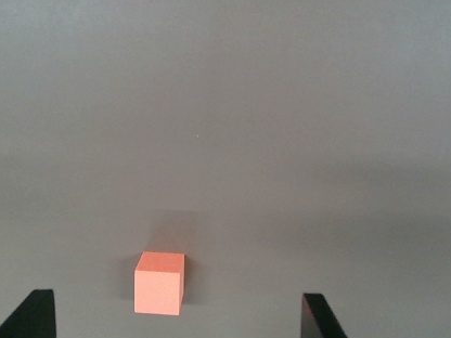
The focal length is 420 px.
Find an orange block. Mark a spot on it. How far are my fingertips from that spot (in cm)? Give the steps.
Where the fingertips would meet: at (182, 300), depth ≈ 16.4 cm
Orange block: at (159, 271), depth ≈ 56.1 cm
Forward = object depth − fingertip depth = 56.1 − 16.4 = 39.7 cm
Right of the fingertips ≈ -5.6 cm
Down from the fingertips ≈ 10.6 cm
Distance = √(forward² + right² + down²) = √(39.7² + (-5.6)² + 10.6²) = 41.5 cm
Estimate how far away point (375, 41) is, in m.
0.539
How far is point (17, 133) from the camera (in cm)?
58.1
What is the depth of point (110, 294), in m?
0.629
